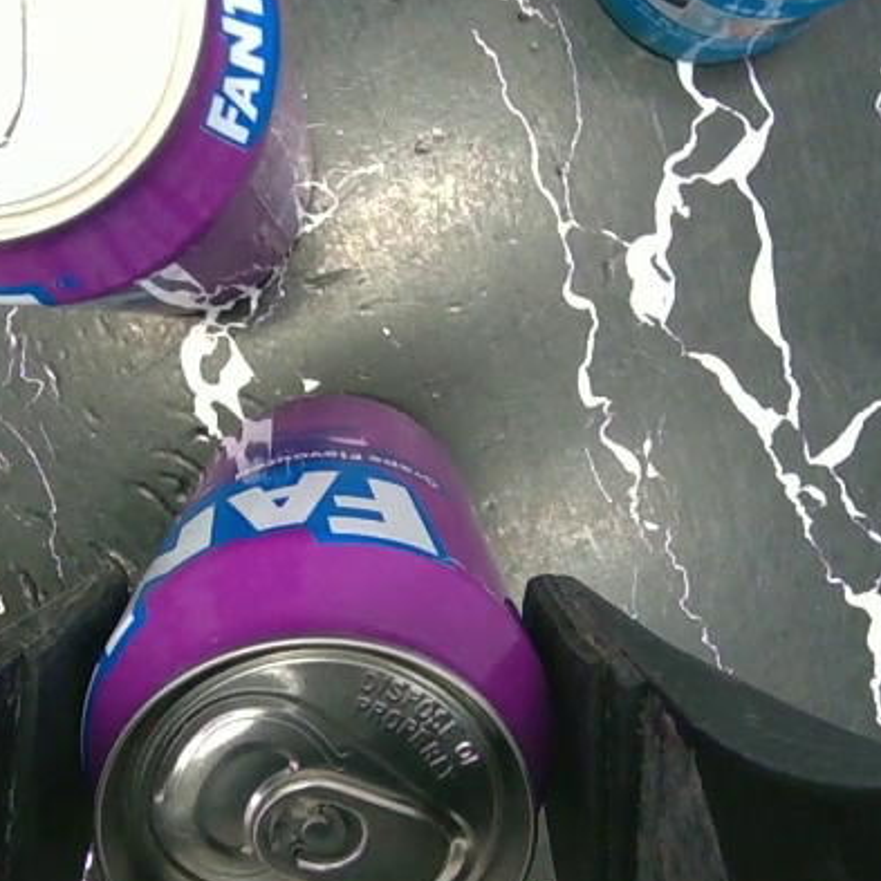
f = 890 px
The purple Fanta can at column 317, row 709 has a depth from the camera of 3.8 inches.
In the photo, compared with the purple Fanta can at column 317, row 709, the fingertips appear higher.
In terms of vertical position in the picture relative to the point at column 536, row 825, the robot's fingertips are further up.
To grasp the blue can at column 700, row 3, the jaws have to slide right.
